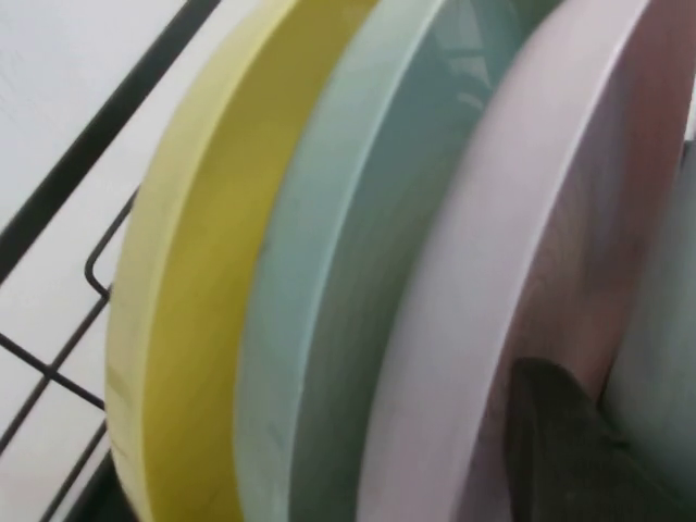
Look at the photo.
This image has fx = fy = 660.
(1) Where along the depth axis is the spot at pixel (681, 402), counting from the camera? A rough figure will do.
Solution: roughly 10cm
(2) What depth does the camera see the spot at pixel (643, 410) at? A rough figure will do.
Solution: roughly 10cm
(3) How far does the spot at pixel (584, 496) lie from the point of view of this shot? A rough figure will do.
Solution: roughly 7cm
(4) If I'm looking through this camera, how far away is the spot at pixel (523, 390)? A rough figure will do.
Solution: roughly 10cm
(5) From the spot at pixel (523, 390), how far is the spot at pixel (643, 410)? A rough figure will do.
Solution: roughly 2cm
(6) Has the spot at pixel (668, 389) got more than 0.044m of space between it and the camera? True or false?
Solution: true
